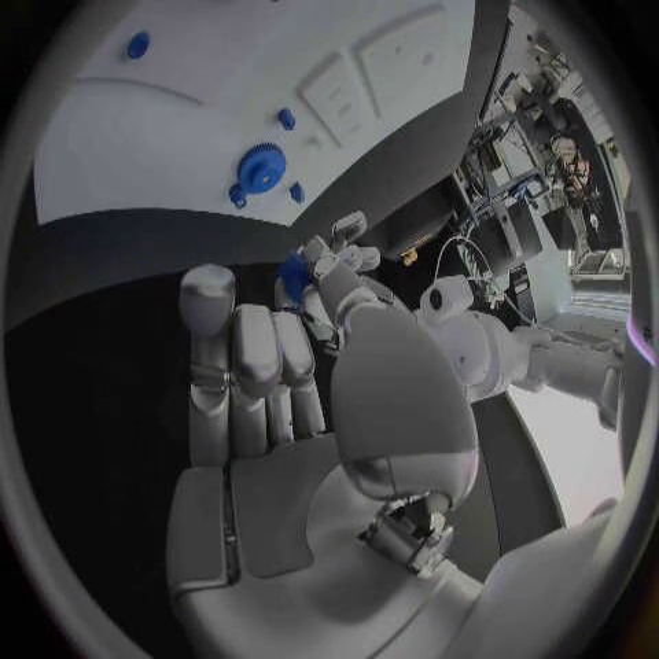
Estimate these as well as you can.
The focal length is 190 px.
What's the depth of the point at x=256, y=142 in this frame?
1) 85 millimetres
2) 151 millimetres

2

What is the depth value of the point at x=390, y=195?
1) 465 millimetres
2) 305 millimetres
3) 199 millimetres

1

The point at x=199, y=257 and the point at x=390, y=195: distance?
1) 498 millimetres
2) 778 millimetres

1

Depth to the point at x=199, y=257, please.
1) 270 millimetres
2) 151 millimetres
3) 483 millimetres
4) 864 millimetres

1

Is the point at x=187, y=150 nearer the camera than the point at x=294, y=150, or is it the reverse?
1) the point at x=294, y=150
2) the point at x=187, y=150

2

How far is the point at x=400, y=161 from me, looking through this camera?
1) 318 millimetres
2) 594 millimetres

1

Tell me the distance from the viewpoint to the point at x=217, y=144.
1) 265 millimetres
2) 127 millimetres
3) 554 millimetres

2

